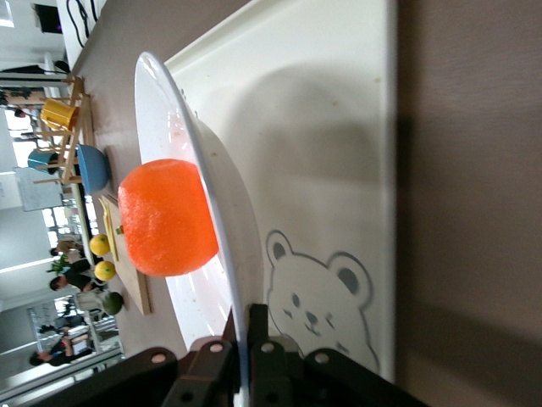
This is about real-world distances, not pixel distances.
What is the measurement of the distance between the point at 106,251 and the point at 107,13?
2.357ft

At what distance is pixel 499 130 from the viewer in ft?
0.385

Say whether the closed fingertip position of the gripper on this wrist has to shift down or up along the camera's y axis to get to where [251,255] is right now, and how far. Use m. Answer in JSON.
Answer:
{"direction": "up", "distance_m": 0.037}

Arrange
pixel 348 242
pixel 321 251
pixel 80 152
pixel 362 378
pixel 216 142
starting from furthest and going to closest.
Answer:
pixel 80 152
pixel 321 251
pixel 348 242
pixel 216 142
pixel 362 378

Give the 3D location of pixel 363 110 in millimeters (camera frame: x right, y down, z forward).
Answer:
(44, -46, 158)

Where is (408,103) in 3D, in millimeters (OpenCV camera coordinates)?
(60, -45, 143)

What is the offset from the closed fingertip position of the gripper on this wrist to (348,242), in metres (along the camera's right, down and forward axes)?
(0.053, -0.039, 0.022)

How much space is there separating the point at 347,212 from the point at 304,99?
71 millimetres

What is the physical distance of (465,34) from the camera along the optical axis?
120 mm

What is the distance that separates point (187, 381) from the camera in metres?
0.094

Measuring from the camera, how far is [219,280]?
24.0 centimetres

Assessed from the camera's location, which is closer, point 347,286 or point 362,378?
point 362,378

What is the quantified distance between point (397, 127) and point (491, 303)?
8.4 cm

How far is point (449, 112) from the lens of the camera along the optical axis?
0.428ft

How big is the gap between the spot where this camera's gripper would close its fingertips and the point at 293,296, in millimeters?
83

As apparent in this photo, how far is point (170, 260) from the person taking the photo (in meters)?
0.176

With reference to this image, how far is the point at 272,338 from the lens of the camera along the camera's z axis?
0.418 feet

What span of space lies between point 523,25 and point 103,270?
118.4cm

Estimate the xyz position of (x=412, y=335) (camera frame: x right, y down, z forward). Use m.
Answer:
(0.070, 0.066, 0.165)

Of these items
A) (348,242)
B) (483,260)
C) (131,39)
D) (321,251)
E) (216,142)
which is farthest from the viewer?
(131,39)

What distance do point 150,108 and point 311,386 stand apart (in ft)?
0.640

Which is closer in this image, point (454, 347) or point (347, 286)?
point (454, 347)

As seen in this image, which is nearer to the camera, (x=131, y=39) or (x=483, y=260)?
(x=483, y=260)

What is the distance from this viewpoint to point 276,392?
0.292 ft

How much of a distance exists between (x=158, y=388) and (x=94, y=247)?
3.455 feet

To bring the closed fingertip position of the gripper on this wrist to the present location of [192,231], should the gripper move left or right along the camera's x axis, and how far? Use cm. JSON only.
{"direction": "left", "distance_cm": 3.2}

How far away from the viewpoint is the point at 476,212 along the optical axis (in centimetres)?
12.9
